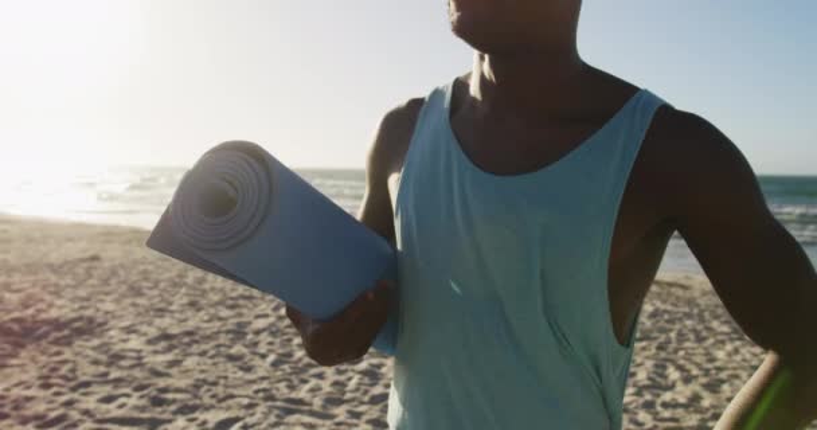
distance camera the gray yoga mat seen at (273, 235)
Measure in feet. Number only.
4.4
